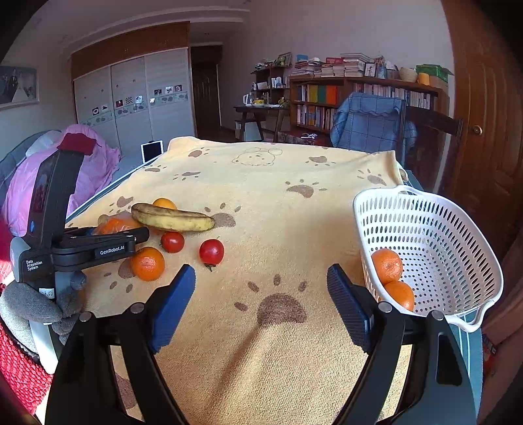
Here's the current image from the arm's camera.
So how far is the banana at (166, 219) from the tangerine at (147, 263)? 57 millimetres
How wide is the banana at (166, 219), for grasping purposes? 25 millimetres
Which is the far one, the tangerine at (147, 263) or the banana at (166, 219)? the banana
